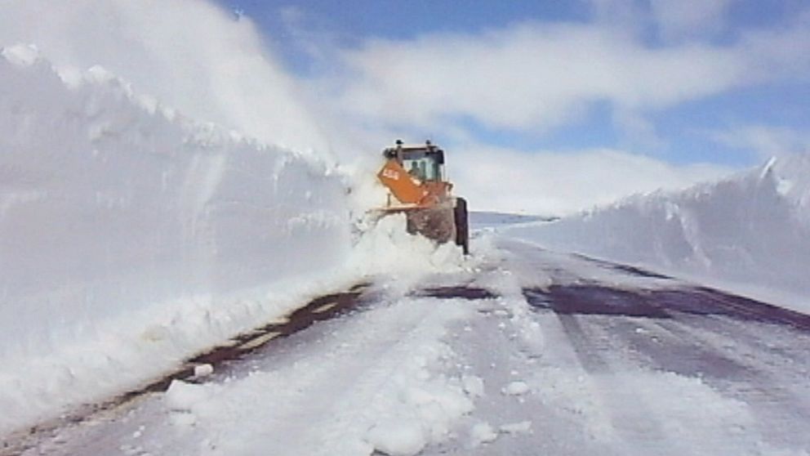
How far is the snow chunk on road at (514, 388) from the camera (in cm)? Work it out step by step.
Endpoints: (503, 389), (529, 387)
True size ~ 16.9 cm
Apparent size = sqrt((529 - 503)**2 + (389 - 387)**2) = 26 px
Focal length ~ 840 px
Depth = focal length * true size / apparent size = 840 * 16.9 / 26 = 546.0 cm
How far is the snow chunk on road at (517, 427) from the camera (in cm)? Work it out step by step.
Endpoints: (499, 430), (531, 425)
True size ~ 17.8 cm
Apparent size = sqrt((531 - 499)**2 + (430 - 425)**2) = 32 px
Depth = focal length * true size / apparent size = 840 * 17.8 / 32 = 467.2 cm
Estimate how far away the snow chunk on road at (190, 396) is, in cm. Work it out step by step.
Endpoints: (165, 394), (209, 394)
True size ~ 27.6 cm
Apparent size = 209 - 165 = 44 px
Depth = focal length * true size / apparent size = 840 * 27.6 / 44 = 526.9 cm
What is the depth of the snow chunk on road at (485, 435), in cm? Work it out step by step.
Endpoints: (470, 439), (497, 433)
True size ~ 15.1 cm
Apparent size = sqrt((497 - 470)**2 + (439 - 433)**2) = 28 px
Depth = focal length * true size / apparent size = 840 * 15.1 / 28 = 453.0 cm
